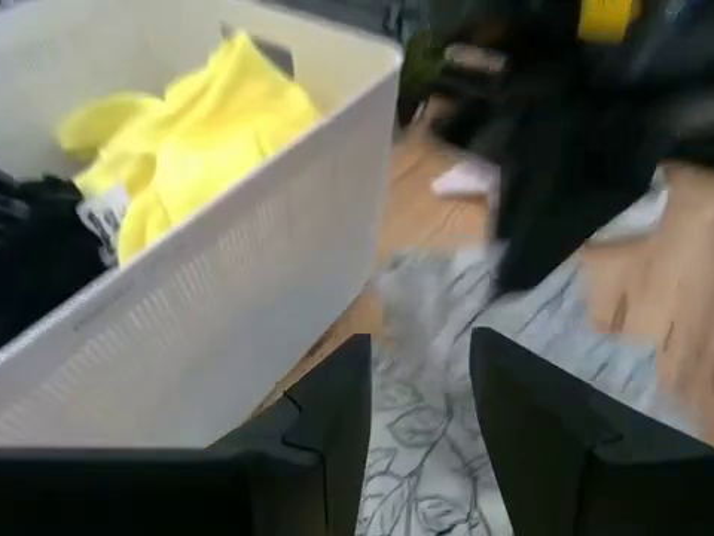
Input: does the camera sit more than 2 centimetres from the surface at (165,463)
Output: yes
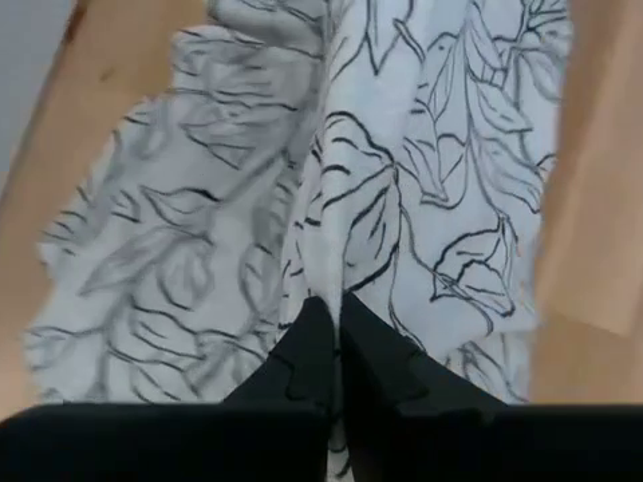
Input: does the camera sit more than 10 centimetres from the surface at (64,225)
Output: yes
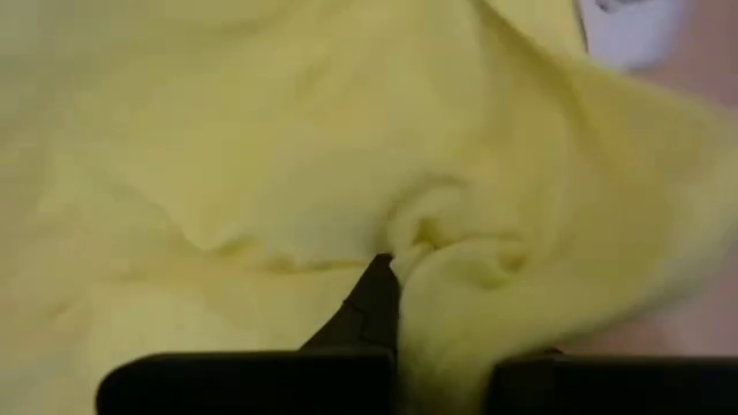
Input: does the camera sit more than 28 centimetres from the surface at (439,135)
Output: no
